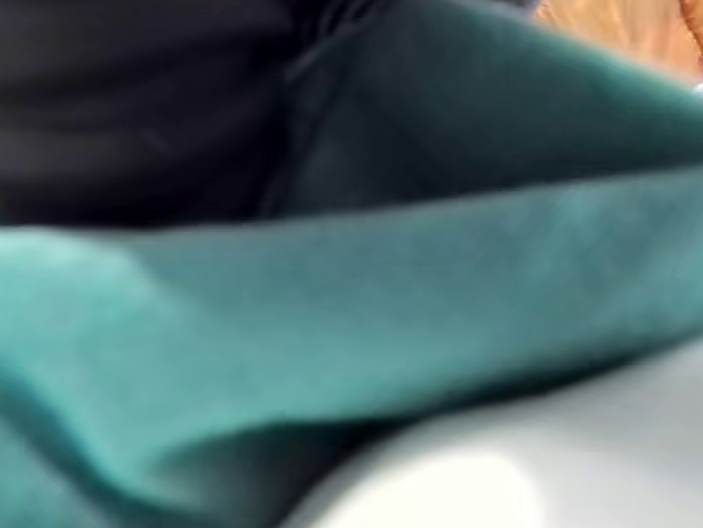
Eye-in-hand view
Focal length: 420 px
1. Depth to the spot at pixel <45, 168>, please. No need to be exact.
6 centimetres.
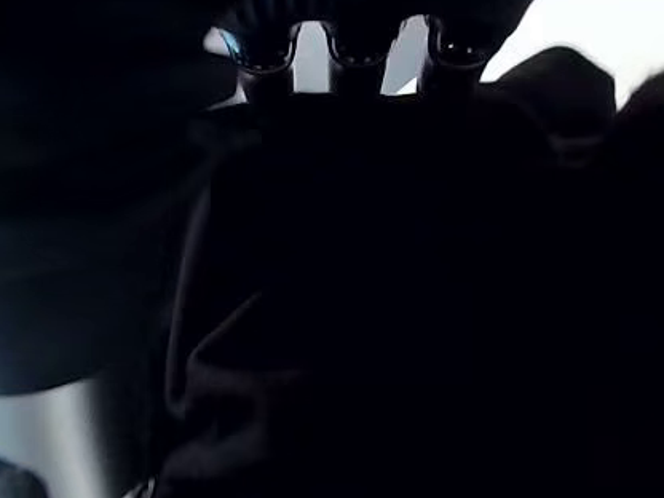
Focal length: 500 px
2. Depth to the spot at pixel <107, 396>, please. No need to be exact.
7 centimetres.
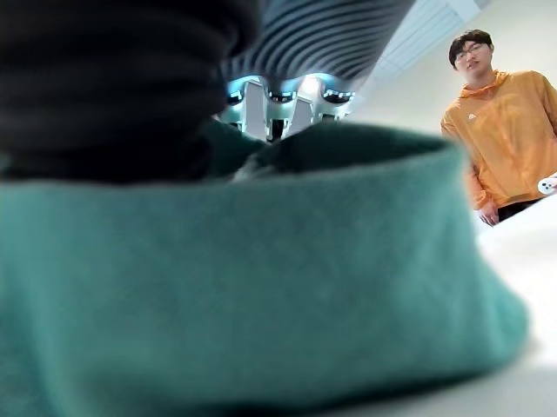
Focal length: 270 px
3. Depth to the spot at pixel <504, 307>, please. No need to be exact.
7 centimetres.
